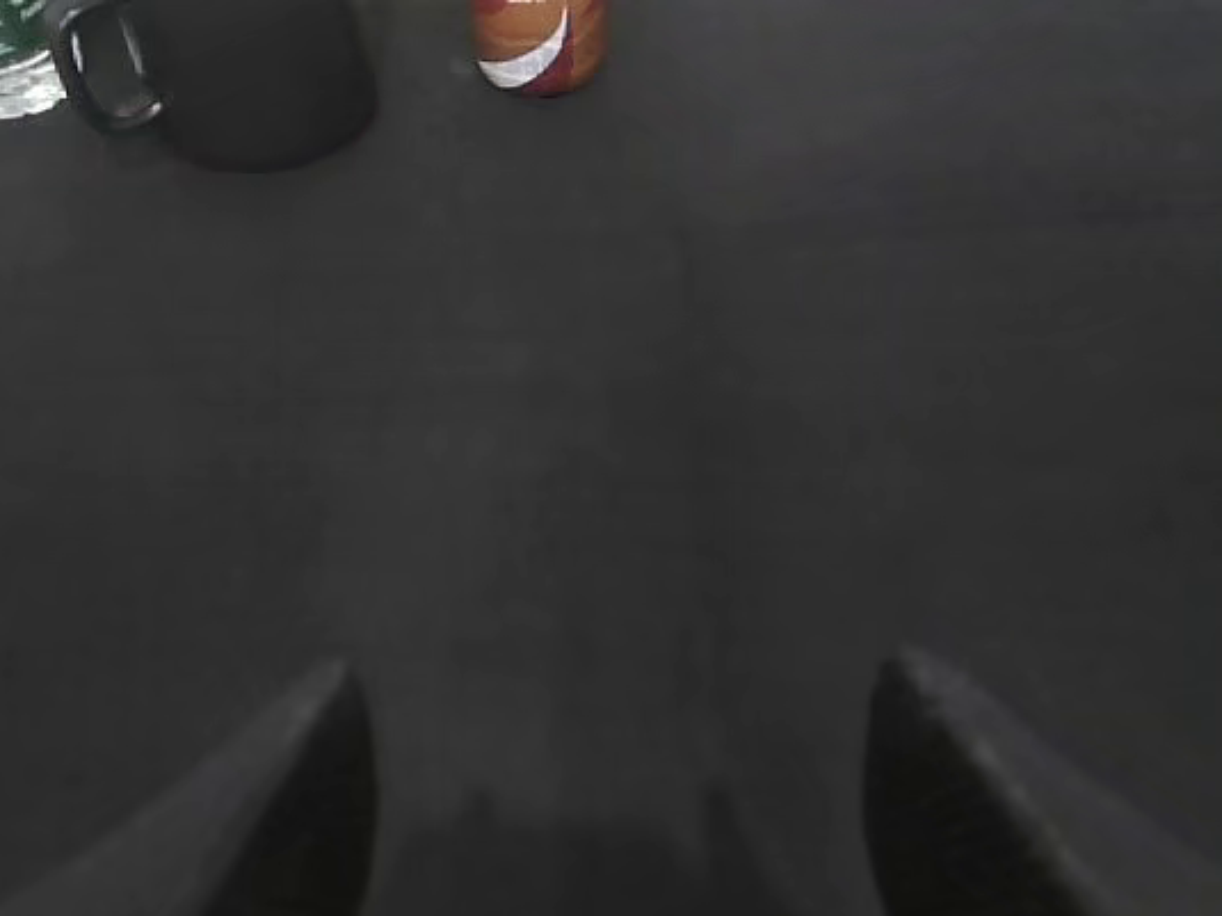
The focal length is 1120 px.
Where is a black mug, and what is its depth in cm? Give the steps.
Pixel: (256, 85)
Endpoints: (65, 85), (375, 85)
Apparent size = 375 - 65 = 310 px
Real size ≈ 10.5 cm
Distance = focal length × real size / apparent size = 1120 × 10.5 / 310 = 37.9 cm
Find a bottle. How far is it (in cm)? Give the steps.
Pixel: (542, 46)
Endpoints: (478, 47), (606, 47)
Apparent size = 606 - 478 = 128 px
Real size ≈ 5.0 cm
Distance = focal length × real size / apparent size = 1120 × 5.0 / 128 = 43.8 cm
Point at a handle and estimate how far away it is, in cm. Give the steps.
Pixel: (65, 44)
Endpoints: (61, 77), (141, 49)
Apparent size = √((141 - 61)² + (77 - 49)²) = 85 px
Real size ≈ 2.7 cm
Distance = focal length × real size / apparent size = 1120 × 2.7 / 85 = 35.6 cm
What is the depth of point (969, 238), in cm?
37.3
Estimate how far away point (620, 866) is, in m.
0.249
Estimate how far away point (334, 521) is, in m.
0.314
